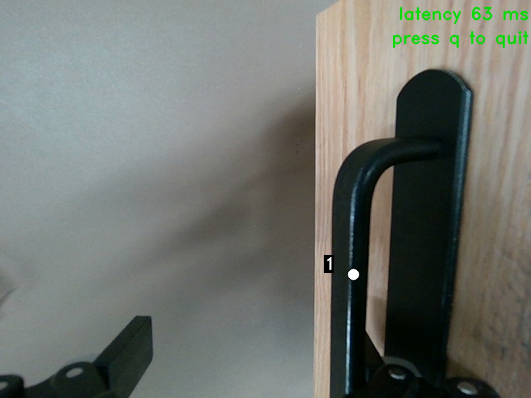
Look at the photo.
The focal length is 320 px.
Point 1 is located 8.4 cm from the end effector's fingertips.
